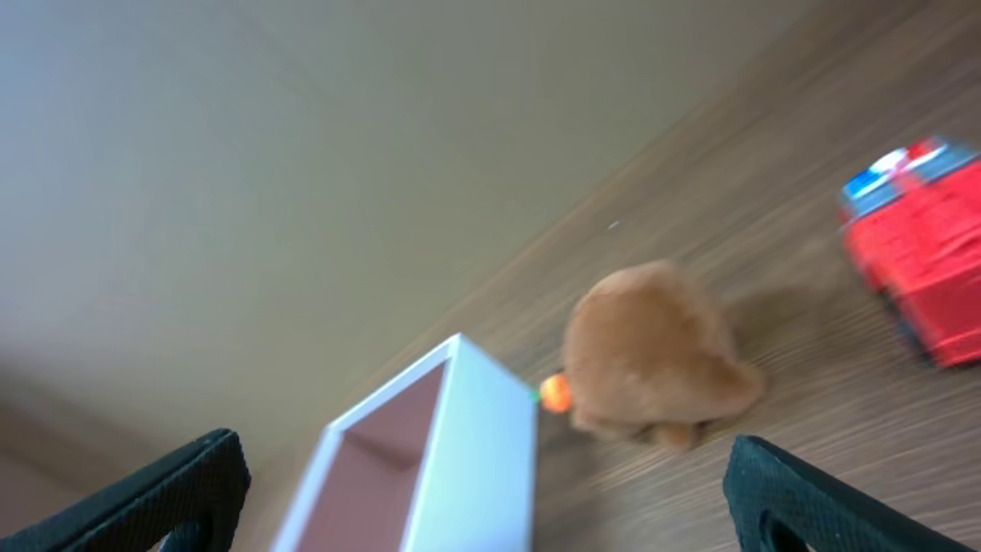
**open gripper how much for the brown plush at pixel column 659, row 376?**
10.2cm.

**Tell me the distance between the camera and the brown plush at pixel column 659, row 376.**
25.2cm.

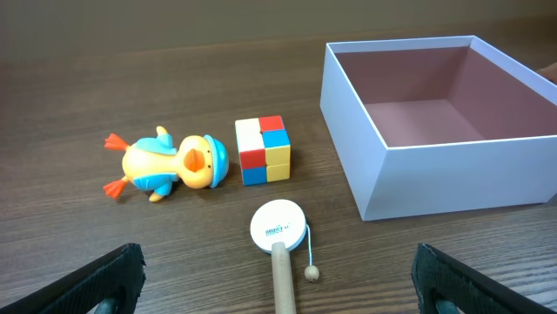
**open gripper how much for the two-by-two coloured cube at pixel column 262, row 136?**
4.9cm.

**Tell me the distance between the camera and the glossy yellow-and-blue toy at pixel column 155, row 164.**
26.6cm.

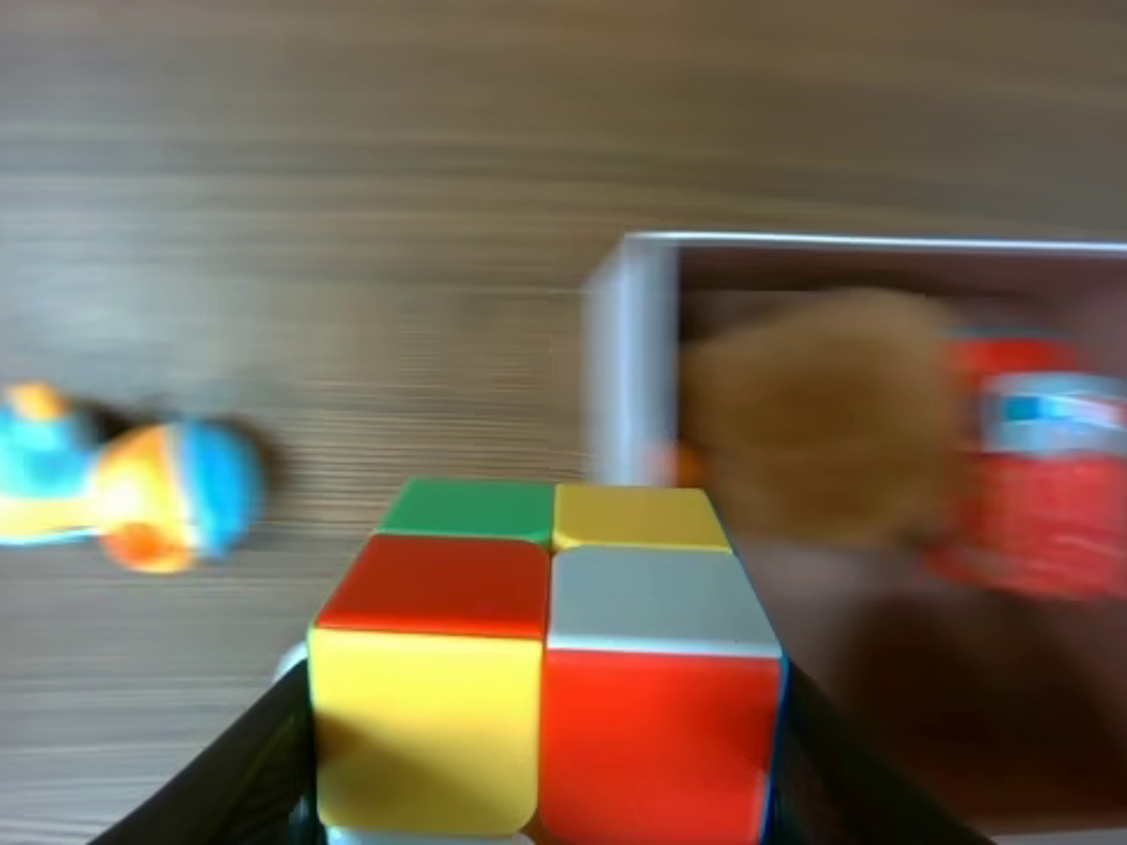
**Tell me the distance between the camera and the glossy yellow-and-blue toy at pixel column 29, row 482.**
25.2cm.

